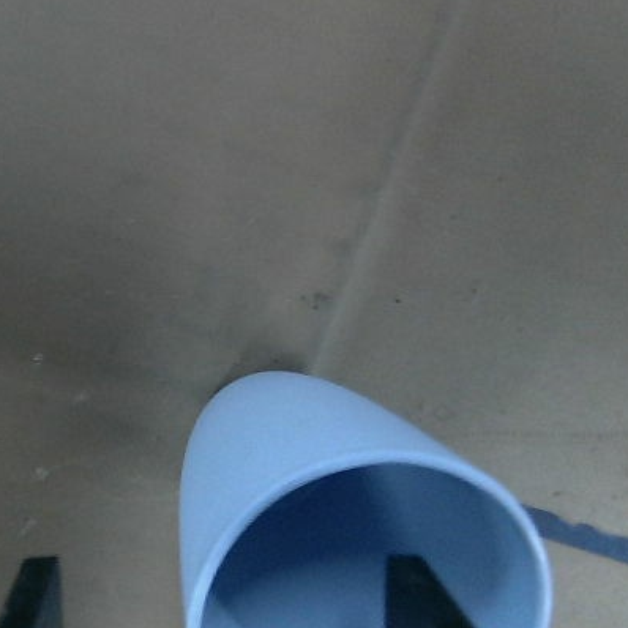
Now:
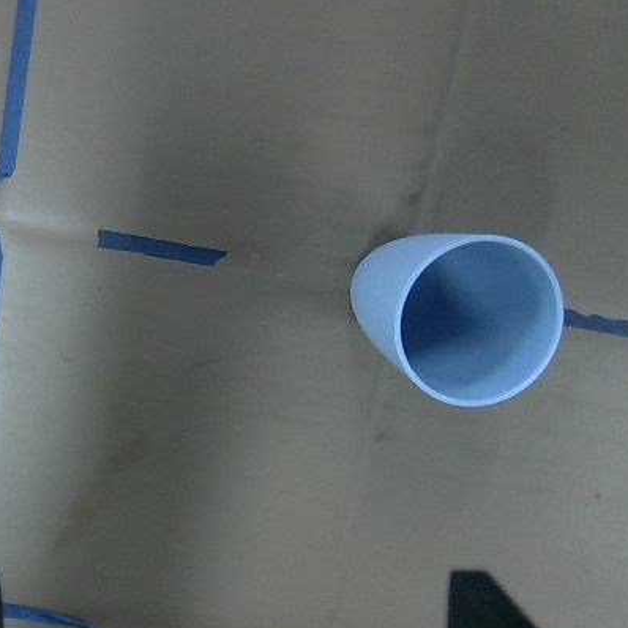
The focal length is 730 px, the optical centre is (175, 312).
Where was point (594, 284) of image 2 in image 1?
[591, 478]
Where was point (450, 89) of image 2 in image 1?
[410, 124]
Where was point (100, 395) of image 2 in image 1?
out of view
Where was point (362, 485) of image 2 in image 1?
out of view
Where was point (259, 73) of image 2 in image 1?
[78, 39]
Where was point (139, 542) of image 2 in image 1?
out of view
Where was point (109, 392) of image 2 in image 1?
out of view
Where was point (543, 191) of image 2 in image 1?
[537, 319]
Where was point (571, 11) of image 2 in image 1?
out of view
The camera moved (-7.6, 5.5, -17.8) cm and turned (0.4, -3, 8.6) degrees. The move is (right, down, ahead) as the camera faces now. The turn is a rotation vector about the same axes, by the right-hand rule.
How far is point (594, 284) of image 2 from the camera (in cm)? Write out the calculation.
In image 1: (591, 478)
Lens distortion: small
Corrected for the turn = (591, 478) rotated by (-0.4, 3, -8.6) degrees = (665, 420)
Shift in y = 420 - 284 = 136 px
Pixels from centre = 420 - 312 = 108 px
Depth = (focal length * move down - pixels from centre * move ahead) / shift = (730 * 5.5 - 108 * (-17.8)) / 136 = (4015 - (-1922.4)) / 136 = 5937.4 / 136 = 43.7 cm
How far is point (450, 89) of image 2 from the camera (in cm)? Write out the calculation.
In image 1: (410, 124)
Lens distortion: small
Corrected for the turn = (410, 124) rotated by (-0.4, 3, -8.6) degrees = (421, 90)
Shift in x = 421 - 450 = -29 px
Pixels from centre = 421 - 175 = 246 px
Depth = (focal length * move right - pixels from centre * move ahead) / shift = (730 * (-7.6) - 246 * (-17.8)) / (-29) = (-5548 - (-4378.8)) / (-29) = -1169.2 / (-29) = 40.3 cm
